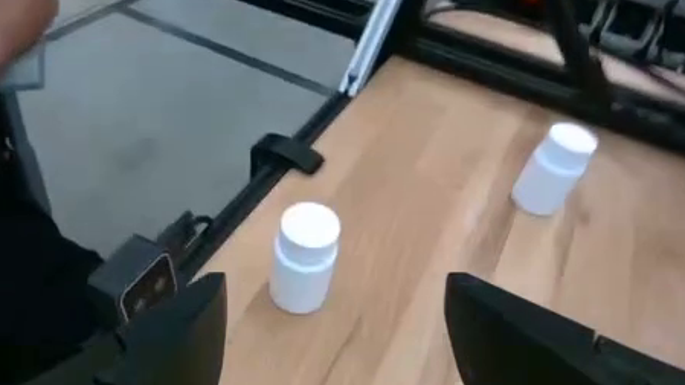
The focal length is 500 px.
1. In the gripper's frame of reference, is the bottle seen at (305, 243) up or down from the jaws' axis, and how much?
down 6.3 cm
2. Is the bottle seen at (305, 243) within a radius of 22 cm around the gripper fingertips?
yes
